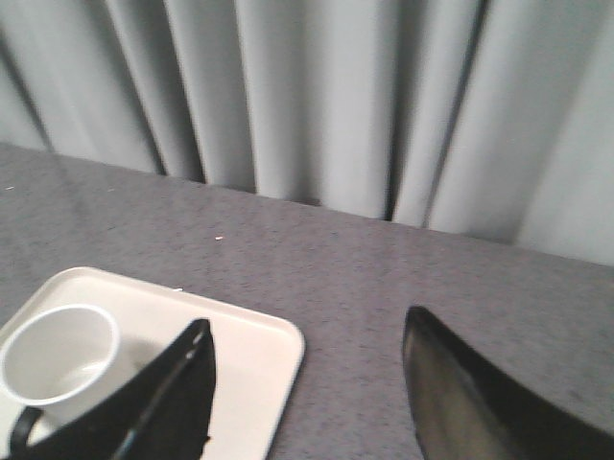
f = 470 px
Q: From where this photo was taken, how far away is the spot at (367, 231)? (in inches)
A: approximately 24.3 inches
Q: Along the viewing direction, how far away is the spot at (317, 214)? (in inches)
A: approximately 25.4 inches
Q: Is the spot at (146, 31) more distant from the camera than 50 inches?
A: nope
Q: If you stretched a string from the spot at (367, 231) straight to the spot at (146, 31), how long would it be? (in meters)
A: approximately 0.374 meters
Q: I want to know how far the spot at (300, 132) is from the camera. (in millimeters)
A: approximately 626 millimeters
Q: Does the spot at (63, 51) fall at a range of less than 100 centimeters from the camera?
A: yep
